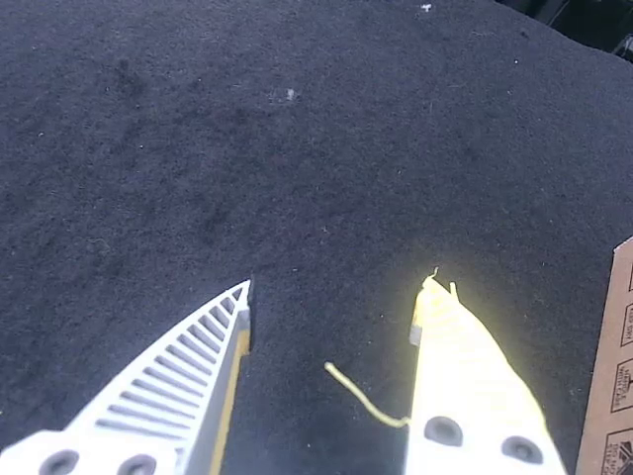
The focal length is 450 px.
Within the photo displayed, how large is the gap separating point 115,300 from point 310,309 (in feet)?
0.253

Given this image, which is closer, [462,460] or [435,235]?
[462,460]

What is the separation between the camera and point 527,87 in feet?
0.985

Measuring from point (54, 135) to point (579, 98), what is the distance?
320mm

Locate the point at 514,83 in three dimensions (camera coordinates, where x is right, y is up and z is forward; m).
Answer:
(0.139, 0.098, 0.300)

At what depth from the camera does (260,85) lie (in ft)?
0.820

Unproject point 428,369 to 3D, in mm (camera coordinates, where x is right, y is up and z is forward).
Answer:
(27, -30, 98)

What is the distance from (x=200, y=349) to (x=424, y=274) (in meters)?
0.135

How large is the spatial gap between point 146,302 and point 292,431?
7.4 cm

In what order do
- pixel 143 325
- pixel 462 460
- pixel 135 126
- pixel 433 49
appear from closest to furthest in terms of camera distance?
1. pixel 462 460
2. pixel 143 325
3. pixel 135 126
4. pixel 433 49

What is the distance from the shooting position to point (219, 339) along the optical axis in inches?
4.01

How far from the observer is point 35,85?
8.74 inches

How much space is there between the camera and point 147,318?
0.174 metres

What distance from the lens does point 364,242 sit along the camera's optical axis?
0.689 ft

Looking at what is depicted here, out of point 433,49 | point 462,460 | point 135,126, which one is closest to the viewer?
point 462,460

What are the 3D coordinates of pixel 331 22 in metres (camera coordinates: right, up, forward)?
(0.017, 0.136, 0.294)

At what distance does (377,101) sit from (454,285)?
0.118 metres

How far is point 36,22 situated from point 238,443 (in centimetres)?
24.1

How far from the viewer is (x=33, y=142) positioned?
205 millimetres

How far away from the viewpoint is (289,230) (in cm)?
20.6

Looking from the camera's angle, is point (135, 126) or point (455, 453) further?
point (135, 126)

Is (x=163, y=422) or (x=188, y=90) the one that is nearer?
(x=163, y=422)

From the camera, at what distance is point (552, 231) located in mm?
237
